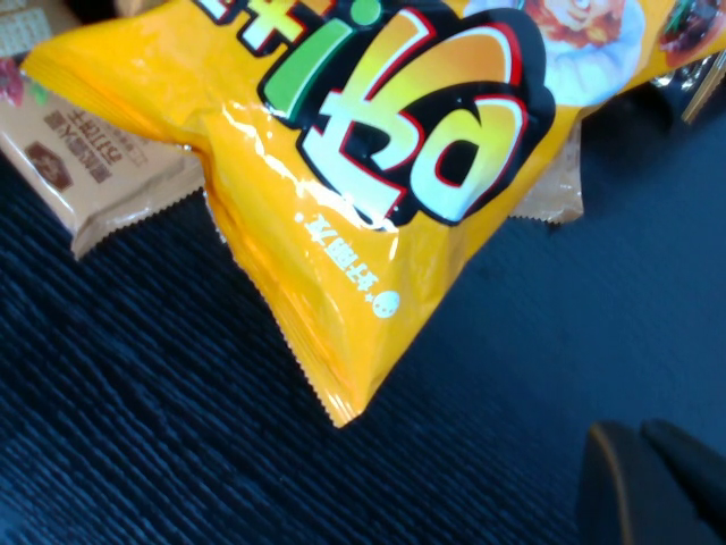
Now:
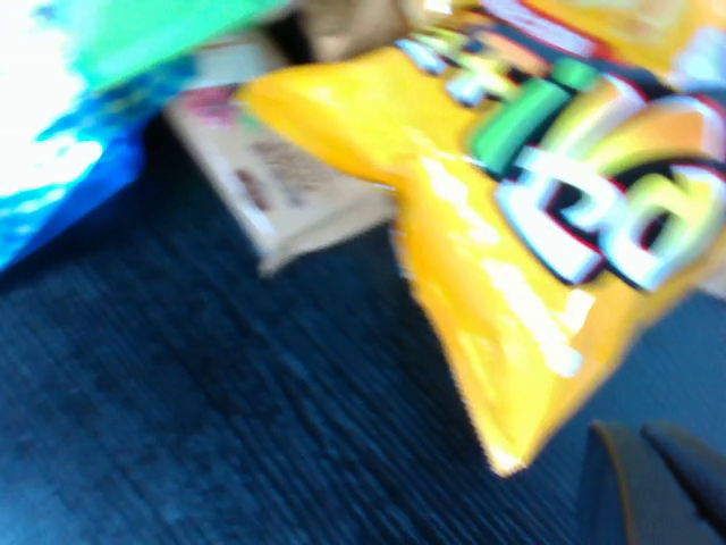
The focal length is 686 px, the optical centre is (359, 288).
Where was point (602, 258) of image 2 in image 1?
[407, 196]
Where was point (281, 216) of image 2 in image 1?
[85, 191]
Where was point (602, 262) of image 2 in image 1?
[408, 201]
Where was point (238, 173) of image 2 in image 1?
[31, 149]
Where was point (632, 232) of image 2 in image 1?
[434, 167]
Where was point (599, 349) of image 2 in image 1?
[421, 289]
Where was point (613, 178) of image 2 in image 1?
[410, 115]
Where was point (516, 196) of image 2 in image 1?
[318, 143]
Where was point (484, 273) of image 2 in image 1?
[298, 225]
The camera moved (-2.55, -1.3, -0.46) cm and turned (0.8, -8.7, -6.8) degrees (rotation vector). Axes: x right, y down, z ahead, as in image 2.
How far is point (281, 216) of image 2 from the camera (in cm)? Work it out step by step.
In image 1: (85, 191)
Lens distortion: small
Without the rotation = (85, 191) rotated by (-0.8, 8.7, 6.8) degrees = (212, 181)
Parallax in x = 212 - 281 = -69 px
Pixels from centre = 212 - 359 = -147 px
Depth = (focal length × move right - pixels from centre × move ahead) / parallax = (686 × (-2.55) - (-147) × (-0.46)) / (-69) = (-1749.3 - 67.62) / (-69) = -1816.92 / (-69) = 26.3 cm
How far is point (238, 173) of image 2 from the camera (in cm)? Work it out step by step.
In image 1: (31, 149)
Lens distortion: small
Without the rotation = (31, 149) rotated by (-0.8, 8.7, 6.8) degrees = (168, 137)
Parallax in x = 168 - 238 = -70 px
Pixels from centre = 168 - 359 = -191 px
Depth = (focal length × move right - pixels from centre × move ahead) / parallax = (686 × (-2.55) - (-191) × (-0.46)) / (-70) = (-1749.3 - 87.86) / (-70) = -1837.16 / (-70) = 26.2 cm
